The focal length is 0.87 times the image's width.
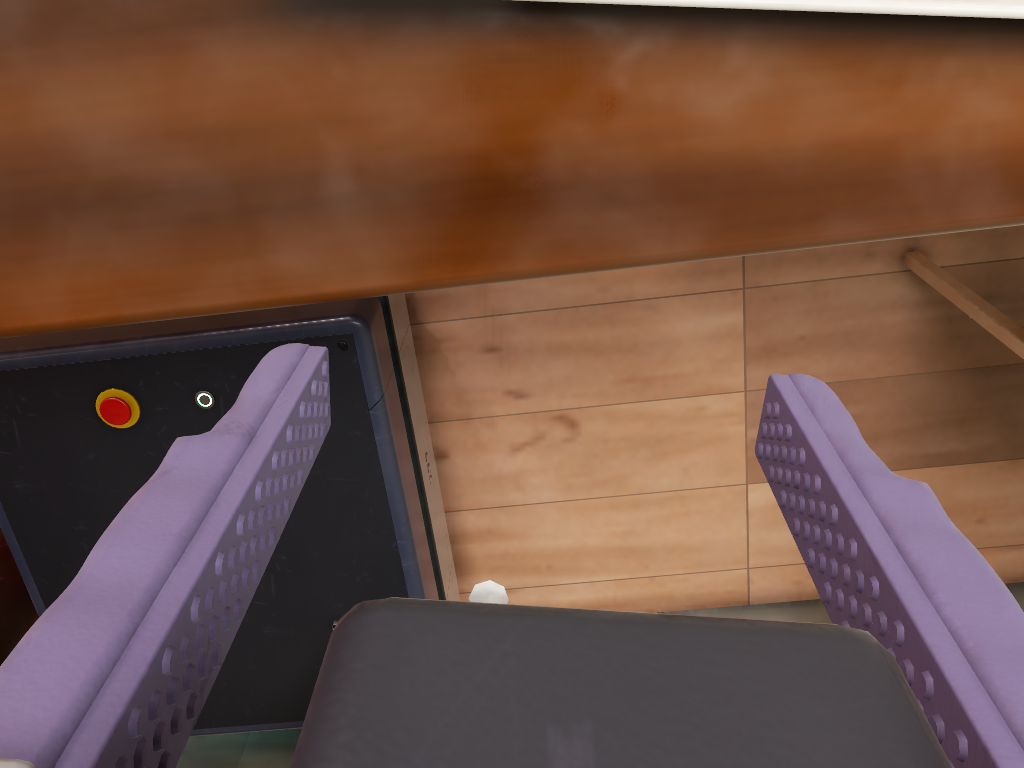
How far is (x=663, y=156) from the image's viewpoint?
0.36 meters

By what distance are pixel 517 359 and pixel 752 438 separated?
1.160ft

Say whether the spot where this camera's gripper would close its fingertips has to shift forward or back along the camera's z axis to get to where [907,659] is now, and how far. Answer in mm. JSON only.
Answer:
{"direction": "back", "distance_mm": 66}

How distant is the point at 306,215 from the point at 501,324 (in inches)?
32.84

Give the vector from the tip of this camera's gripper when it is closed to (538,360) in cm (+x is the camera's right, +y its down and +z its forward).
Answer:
(3.0, -3.5, 105.3)

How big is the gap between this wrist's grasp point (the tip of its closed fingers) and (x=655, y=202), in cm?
21.6

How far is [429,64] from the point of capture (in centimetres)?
34.3

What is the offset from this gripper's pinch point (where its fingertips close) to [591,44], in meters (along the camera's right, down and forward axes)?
(0.024, -0.132, 0.170)

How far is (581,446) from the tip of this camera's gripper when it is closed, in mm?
1115

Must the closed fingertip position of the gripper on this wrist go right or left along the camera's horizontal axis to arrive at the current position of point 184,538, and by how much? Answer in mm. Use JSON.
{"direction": "left", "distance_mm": 45}

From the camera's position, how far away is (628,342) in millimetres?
1207

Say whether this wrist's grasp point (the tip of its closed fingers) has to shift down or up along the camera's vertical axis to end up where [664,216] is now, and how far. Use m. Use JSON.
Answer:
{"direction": "up", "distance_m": 0.072}

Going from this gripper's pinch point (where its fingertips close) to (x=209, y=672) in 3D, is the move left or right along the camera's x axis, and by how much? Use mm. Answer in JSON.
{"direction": "left", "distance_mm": 42}

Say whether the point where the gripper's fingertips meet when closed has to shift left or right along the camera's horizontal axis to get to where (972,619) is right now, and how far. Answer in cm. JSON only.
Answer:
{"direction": "right", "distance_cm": 4.6}

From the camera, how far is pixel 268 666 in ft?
3.68

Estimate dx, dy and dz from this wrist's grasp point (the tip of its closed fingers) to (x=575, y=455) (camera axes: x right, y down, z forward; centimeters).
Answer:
(8.5, 10.0, 111.4)

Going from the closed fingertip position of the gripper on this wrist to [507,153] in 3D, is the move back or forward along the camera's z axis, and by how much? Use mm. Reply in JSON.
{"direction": "forward", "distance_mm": 188}

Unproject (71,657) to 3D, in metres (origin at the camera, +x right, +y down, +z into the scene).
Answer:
(-0.043, 0.027, 0.088)

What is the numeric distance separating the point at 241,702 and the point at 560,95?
3.361 feet

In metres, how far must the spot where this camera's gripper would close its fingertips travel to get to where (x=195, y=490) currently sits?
0.07
